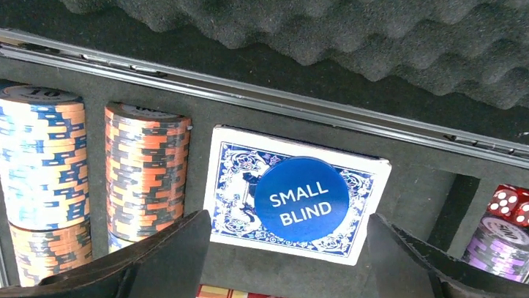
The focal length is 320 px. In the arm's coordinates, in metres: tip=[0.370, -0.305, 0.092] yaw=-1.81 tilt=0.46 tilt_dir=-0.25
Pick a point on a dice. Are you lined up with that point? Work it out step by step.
Dice: pixel (503, 203)
Where the gripper would land: (288, 204)
Error right in the picture: about 0.123 m
Error up in the picture: about -0.008 m
Picture right, in the arm's axes = (cos(yaw), sin(yaw)) = (cos(-1.81), sin(-1.81)) = (-0.237, -0.972)
Picture up, in the arm's axes = (-sin(yaw), cos(yaw)) = (0.972, -0.237)
Move = error right * picture right + error up * picture up = 0.123 * (-0.237, -0.972) + (-0.008) * (0.972, -0.237) = (-0.037, -0.118) m
Goal = tip + move = (0.370, -0.305) + (-0.037, -0.118) = (0.333, -0.423) m
Distance to move = sqrt((-0.037)^2 + (-0.118)^2) = 0.124 m
Lined up (within 0.02 m)? 0.124 >= 0.02, so no
